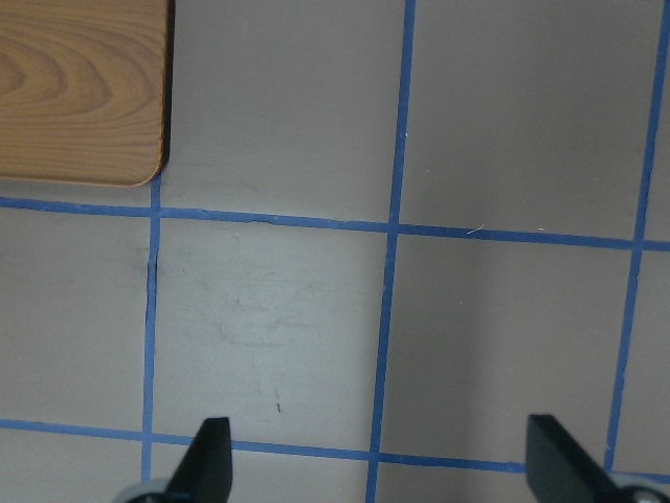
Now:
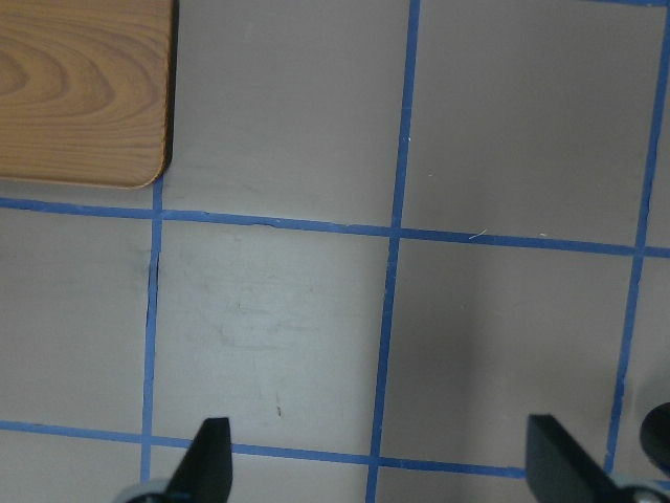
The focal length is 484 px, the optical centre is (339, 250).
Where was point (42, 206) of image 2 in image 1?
[41, 206]
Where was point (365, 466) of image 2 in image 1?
[365, 462]
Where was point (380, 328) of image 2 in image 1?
[379, 324]
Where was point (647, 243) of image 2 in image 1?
[646, 237]
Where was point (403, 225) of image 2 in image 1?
[401, 221]
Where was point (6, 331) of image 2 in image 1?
[6, 330]
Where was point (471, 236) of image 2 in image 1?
[469, 231]
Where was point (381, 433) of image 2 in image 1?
[381, 429]
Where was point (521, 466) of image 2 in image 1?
[522, 461]
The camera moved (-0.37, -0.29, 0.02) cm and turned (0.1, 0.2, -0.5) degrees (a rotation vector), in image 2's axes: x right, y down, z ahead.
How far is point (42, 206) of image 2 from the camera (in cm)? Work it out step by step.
In image 1: (41, 206)
Lens distortion: small
Corrected for the turn = (41, 206) rotated by (-0.1, -0.2, 0.5) degrees = (39, 204)
Shift in x = 39 - 42 = -3 px, too small to triangulate
Depth by eye: about 49.5 cm
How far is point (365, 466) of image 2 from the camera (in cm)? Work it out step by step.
In image 1: (365, 462)
Lens distortion: small
Corrected for the turn = (365, 462) rotated by (-0.1, -0.2, 0.5) degrees = (361, 463)
Shift in x = 361 - 365 = -4 px, too small to triangulate
Depth by eye: about 50.6 cm
